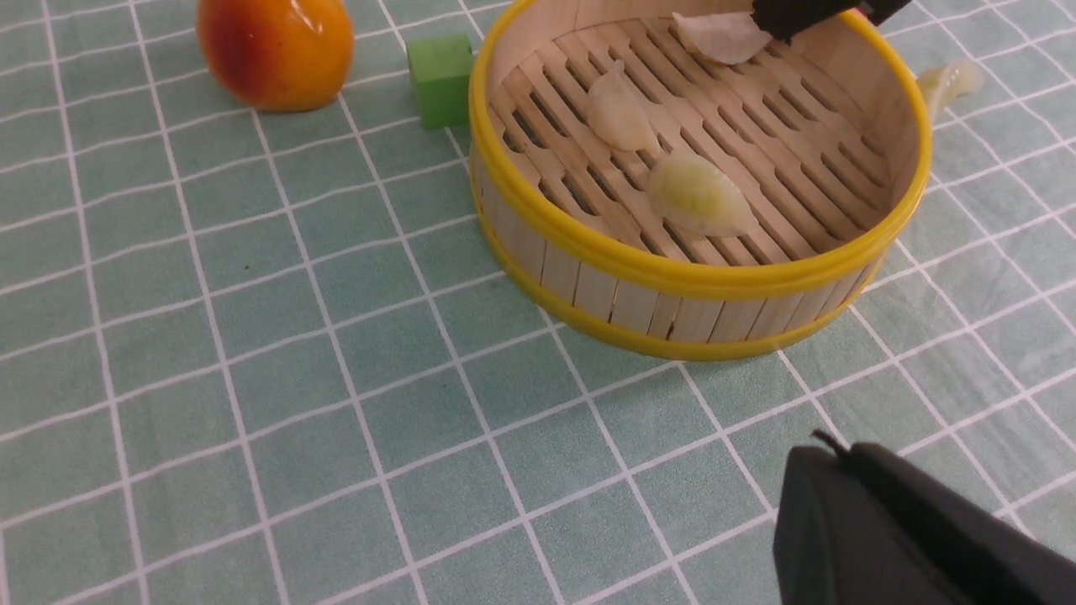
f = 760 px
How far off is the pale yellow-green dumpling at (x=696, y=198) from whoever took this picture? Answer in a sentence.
The pale yellow-green dumpling at (x=696, y=198) has a depth from the camera of 35.7 cm.
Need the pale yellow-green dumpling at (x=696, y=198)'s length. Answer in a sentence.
The longest side of the pale yellow-green dumpling at (x=696, y=198) is approximately 5.6 cm.
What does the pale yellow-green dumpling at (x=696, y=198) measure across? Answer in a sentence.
In reality, the pale yellow-green dumpling at (x=696, y=198) is 3.0 cm wide.
